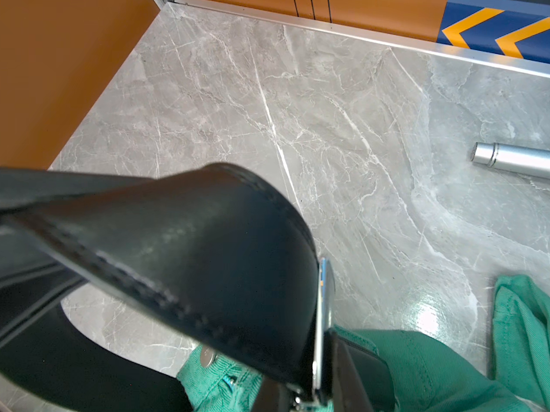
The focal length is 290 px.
- which farther the point at <195, 15> vs the point at <235, 109>: The point at <195, 15>
- the point at <395, 230> vs the point at <141, 158> closest: The point at <395, 230>
- depth at the point at <143, 182>: 0.074 m
- range to the point at <337, 215>: 0.411 m
- depth reading for the point at <139, 191>: 0.070 m
